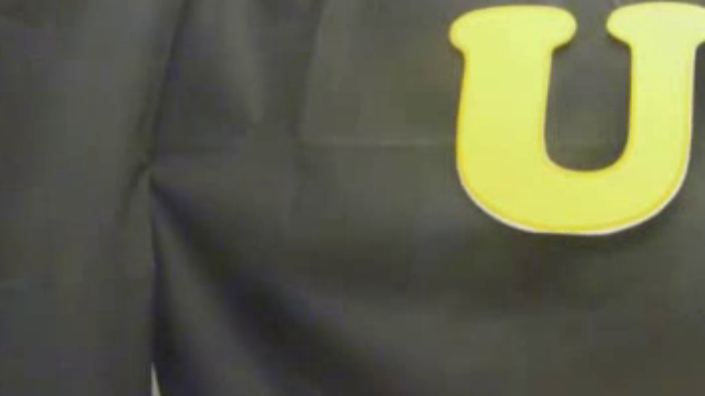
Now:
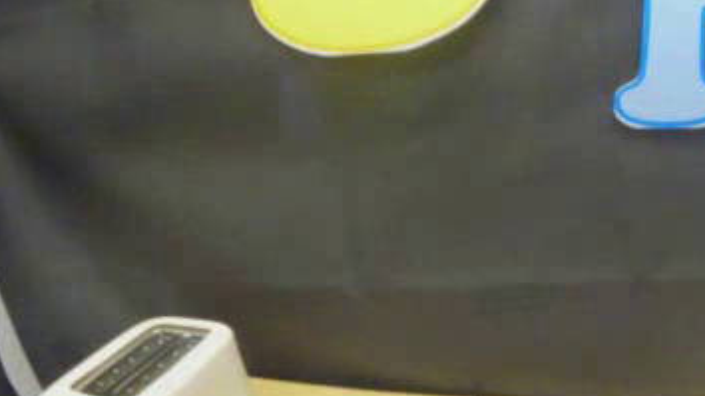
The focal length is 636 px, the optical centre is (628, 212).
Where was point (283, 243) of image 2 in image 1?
[468, 383]
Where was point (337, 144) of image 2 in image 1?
[531, 303]
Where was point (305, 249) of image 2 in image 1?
[488, 390]
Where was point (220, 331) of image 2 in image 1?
out of view
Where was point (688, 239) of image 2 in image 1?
out of view
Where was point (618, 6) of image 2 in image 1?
out of view
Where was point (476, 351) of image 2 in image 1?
out of view
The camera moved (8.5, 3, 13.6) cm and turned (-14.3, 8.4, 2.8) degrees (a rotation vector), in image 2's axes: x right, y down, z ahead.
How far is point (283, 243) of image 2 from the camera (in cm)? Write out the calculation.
In image 1: (468, 383)
Lens distortion: too large to triangulate
Depth by eye ≈ 69.4 cm
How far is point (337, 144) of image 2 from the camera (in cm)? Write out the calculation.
In image 1: (531, 303)
Lens distortion: too large to triangulate
Depth by eye ≈ 66.6 cm
